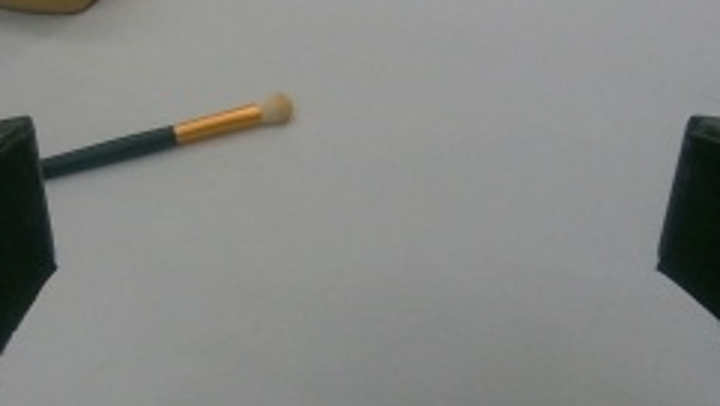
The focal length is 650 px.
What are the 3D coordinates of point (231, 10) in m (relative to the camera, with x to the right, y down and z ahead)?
(-0.067, -0.101, 0.329)

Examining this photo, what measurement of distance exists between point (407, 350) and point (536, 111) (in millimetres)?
123

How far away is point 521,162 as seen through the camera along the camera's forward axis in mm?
236

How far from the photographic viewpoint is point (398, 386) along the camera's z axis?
0.566 feet

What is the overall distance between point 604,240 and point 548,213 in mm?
19

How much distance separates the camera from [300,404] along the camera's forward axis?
0.17 meters

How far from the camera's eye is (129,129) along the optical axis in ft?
0.84

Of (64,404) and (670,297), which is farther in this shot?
(670,297)

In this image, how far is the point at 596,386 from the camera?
0.564 feet

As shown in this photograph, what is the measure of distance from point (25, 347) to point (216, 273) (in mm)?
58

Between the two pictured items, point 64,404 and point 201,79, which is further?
point 201,79

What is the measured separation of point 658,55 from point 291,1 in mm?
177

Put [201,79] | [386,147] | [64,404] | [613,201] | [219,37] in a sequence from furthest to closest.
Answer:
[219,37], [201,79], [386,147], [613,201], [64,404]

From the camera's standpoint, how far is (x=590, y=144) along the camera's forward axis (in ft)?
0.80

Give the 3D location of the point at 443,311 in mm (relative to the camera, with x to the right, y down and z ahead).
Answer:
(23, 31, 190)

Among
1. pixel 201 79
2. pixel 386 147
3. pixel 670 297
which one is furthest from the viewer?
pixel 201 79

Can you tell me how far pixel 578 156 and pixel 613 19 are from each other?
0.364 feet

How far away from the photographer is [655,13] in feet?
1.03

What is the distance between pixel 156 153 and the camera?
0.24 meters

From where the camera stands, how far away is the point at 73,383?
0.567 feet

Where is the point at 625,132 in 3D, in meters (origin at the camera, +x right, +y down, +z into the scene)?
(0.098, -0.026, 0.247)

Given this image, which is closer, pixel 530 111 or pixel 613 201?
pixel 613 201

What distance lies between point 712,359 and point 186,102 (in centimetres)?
20.5
